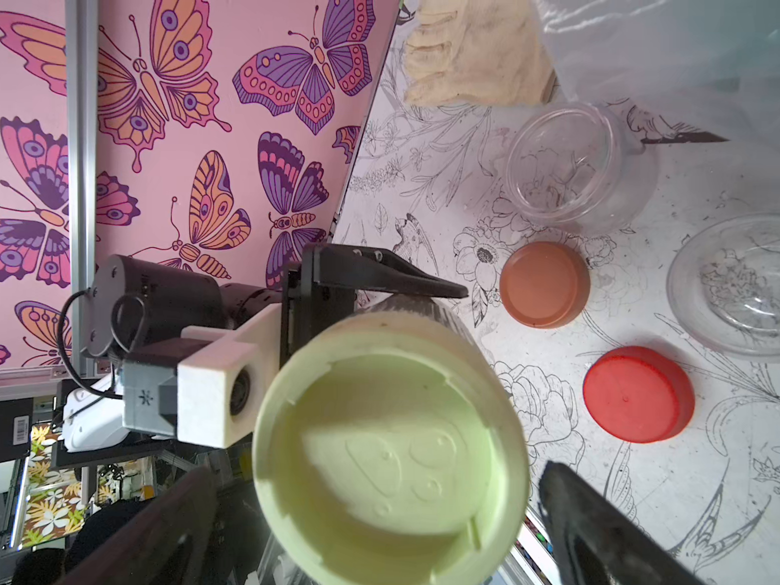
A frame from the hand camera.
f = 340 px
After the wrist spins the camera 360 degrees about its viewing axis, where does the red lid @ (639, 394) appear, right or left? Right
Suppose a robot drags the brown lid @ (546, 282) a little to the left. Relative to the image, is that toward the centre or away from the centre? Toward the centre
